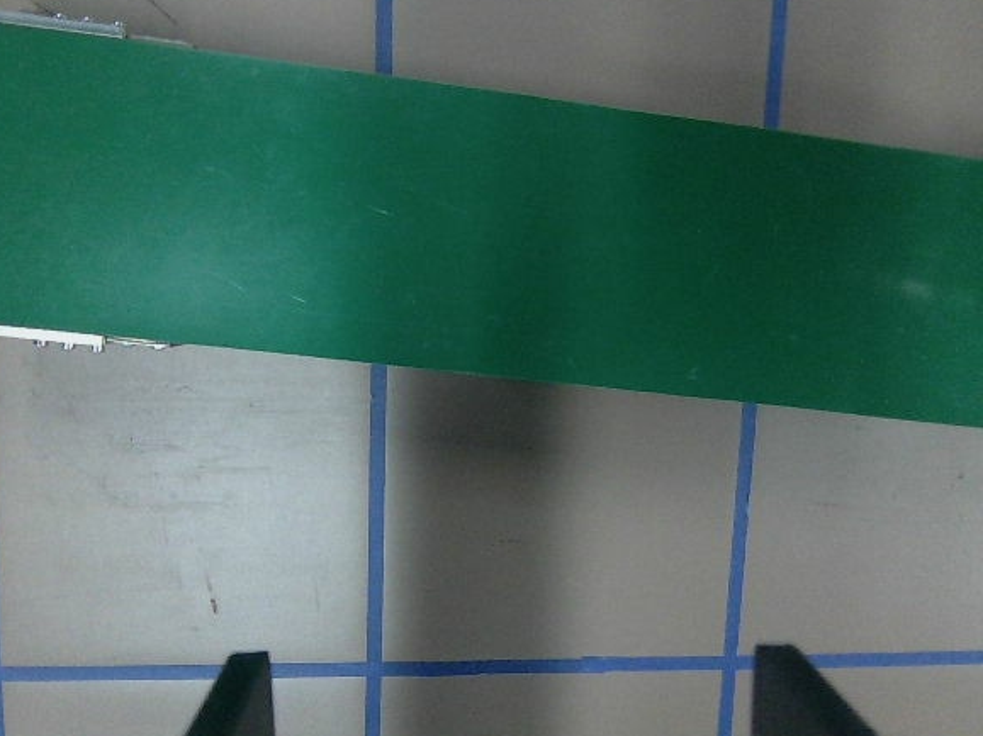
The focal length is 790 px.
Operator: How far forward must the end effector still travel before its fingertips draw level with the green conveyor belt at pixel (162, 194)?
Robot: 10.2 in or so.
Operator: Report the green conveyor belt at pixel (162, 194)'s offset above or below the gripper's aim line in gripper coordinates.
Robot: Shift 5.1 in up.
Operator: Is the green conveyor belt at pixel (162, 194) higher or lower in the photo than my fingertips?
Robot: The green conveyor belt at pixel (162, 194) is higher in the photo.
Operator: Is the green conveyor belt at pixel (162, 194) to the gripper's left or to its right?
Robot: Left.
